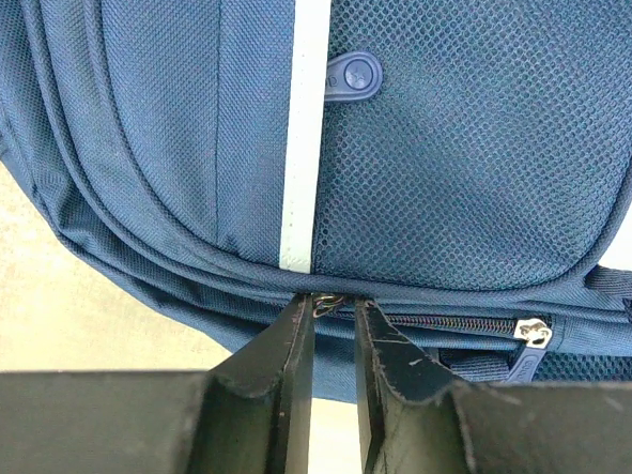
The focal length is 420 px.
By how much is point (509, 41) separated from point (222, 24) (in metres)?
0.077

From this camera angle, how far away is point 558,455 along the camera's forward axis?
29mm

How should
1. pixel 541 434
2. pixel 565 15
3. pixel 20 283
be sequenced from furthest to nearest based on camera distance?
pixel 20 283, pixel 565 15, pixel 541 434

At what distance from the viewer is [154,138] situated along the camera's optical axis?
12.3 centimetres

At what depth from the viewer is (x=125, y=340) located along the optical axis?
0.213 meters

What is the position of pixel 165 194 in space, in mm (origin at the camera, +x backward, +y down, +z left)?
(-127, -13, 45)

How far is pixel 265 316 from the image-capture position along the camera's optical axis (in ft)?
0.467

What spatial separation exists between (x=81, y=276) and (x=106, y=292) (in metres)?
0.014

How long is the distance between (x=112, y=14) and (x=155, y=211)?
0.176ft

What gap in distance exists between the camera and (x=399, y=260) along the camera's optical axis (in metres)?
0.124

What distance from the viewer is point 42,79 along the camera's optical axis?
128 millimetres

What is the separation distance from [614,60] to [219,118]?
0.111 m

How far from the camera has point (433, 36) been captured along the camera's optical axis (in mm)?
112

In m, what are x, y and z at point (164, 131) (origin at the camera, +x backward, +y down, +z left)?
(-0.123, -0.031, 0.044)

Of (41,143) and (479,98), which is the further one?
(41,143)

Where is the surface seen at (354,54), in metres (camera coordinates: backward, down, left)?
(-0.111, -0.049, -0.010)

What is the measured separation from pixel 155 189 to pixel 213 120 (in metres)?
0.028

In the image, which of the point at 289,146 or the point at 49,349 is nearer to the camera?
the point at 289,146

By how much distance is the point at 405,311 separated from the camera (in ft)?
0.432

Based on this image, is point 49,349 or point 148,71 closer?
point 148,71

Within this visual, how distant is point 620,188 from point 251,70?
111mm

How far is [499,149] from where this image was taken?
117 mm

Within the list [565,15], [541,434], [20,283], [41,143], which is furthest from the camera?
[20,283]
